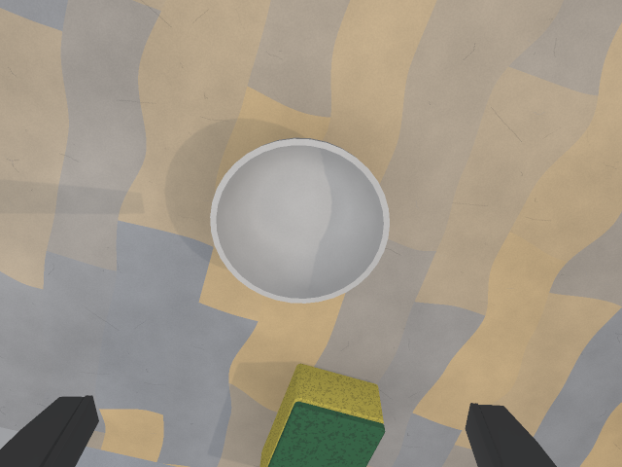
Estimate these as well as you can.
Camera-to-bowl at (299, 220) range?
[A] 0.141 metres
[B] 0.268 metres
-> [B]
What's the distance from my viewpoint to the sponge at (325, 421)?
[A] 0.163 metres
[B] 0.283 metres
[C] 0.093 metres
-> [B]
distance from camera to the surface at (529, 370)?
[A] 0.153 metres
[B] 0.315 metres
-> [B]
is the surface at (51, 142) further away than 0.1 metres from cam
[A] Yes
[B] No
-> [A]
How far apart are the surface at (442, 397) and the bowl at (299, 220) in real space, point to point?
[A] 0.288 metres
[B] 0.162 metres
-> [B]
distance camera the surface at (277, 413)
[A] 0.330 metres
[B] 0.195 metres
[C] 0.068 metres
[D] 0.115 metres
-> [A]
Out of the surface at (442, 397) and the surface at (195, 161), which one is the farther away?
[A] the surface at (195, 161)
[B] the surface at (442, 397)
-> [B]
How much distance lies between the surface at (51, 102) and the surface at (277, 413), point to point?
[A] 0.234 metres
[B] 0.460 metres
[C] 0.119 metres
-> [A]
